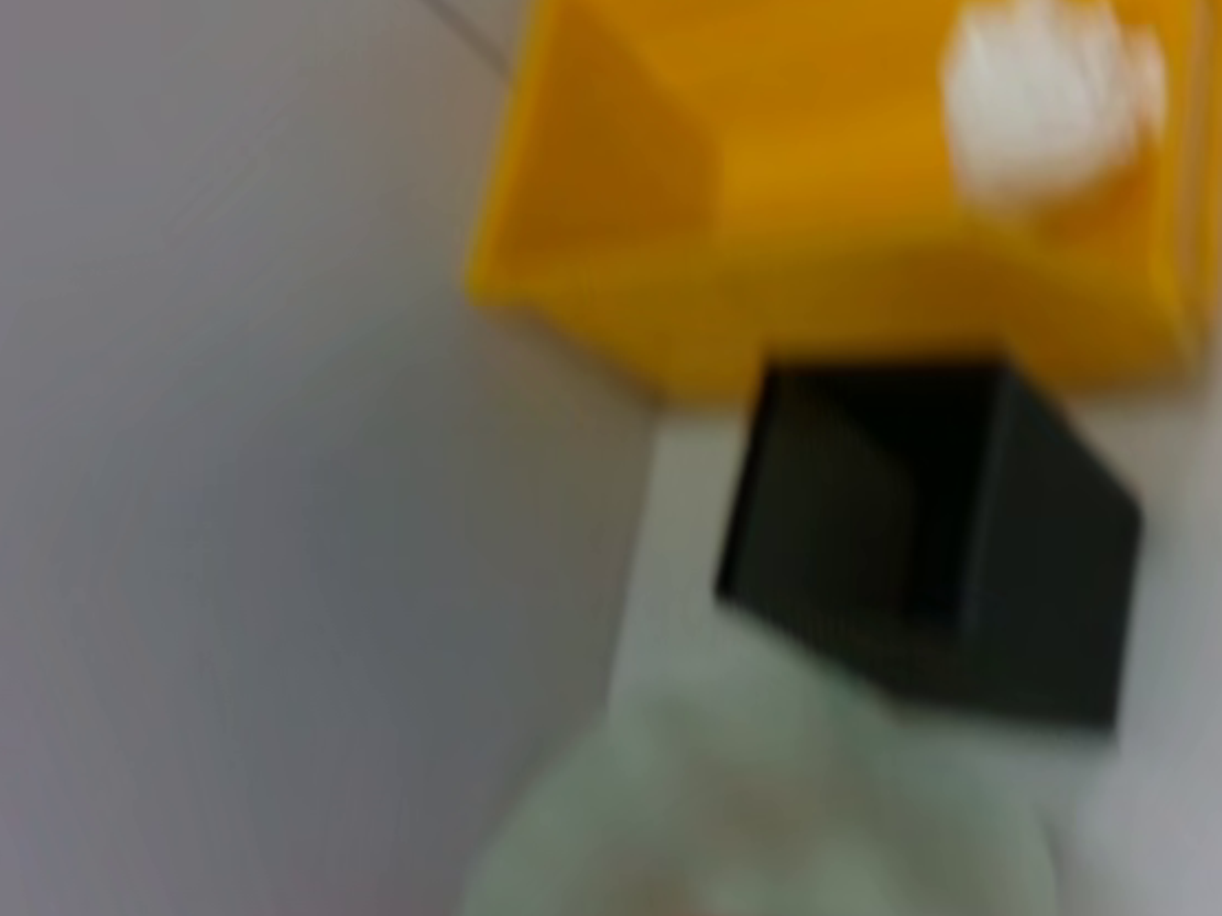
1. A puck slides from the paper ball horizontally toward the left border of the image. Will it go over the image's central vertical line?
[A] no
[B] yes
B
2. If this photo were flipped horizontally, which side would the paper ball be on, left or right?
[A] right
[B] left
B
